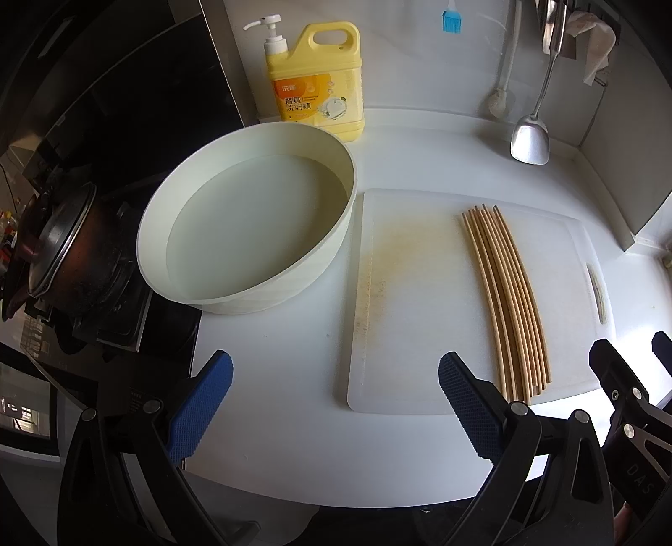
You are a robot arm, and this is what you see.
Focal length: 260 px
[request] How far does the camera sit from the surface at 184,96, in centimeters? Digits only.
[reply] 28.8
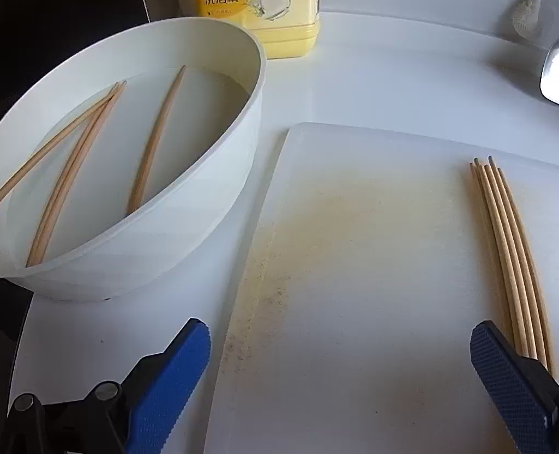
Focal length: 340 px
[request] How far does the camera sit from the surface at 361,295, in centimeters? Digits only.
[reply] 18.6
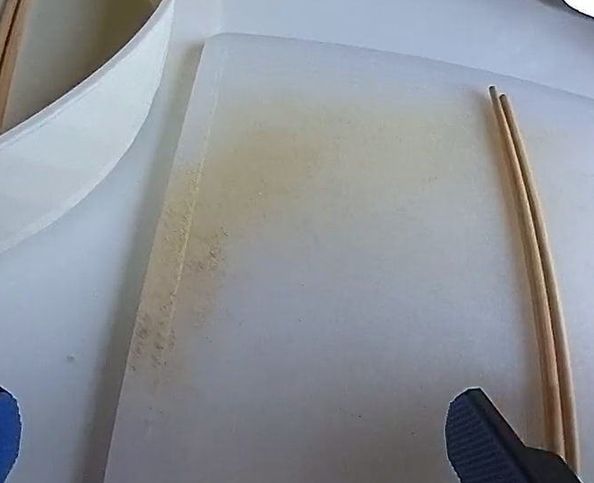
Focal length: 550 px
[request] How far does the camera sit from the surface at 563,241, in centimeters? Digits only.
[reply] 25.0
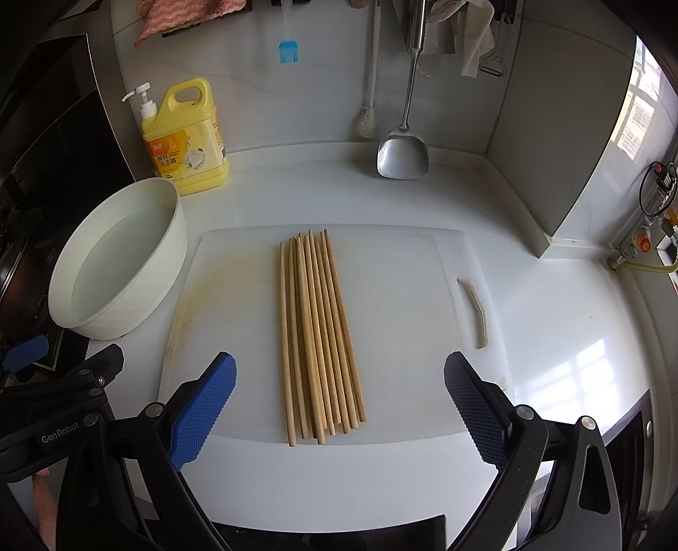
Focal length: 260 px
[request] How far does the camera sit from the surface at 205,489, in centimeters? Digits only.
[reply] 17.6
